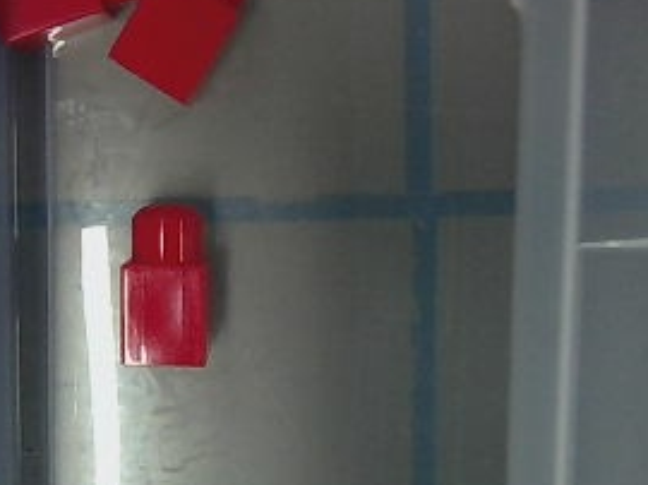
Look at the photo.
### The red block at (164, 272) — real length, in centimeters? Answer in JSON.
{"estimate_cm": 5.8}

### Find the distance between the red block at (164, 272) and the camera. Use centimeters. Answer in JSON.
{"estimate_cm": 39.5}

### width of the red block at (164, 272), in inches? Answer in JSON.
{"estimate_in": 1.2}

